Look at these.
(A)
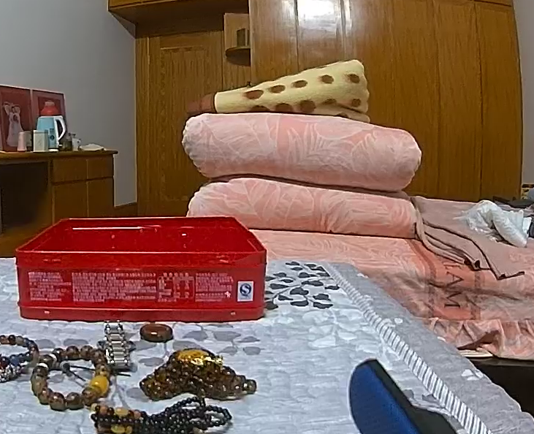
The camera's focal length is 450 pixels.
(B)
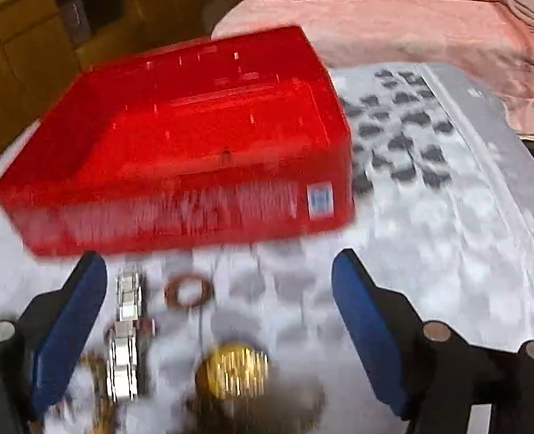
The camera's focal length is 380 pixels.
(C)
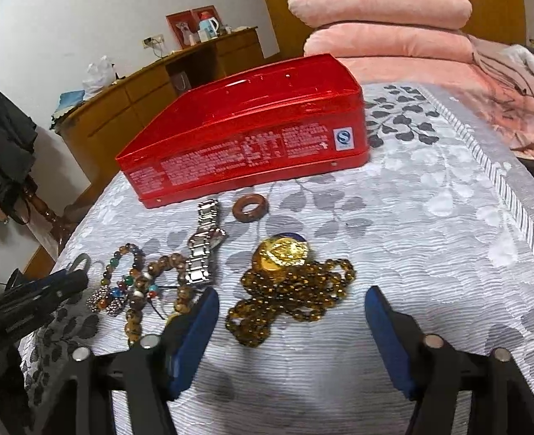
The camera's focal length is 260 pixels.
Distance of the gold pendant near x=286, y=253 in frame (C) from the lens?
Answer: 0.16 m
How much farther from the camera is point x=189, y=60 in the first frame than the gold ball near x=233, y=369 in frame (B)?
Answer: 3.95 m
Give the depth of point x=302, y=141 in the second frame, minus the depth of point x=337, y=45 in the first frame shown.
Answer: -3.12 m
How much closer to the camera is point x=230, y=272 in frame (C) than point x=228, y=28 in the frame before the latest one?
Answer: 0.59 m
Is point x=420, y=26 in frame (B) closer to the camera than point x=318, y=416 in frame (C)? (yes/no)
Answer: no
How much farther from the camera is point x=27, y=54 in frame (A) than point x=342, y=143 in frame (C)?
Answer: 2.45 m
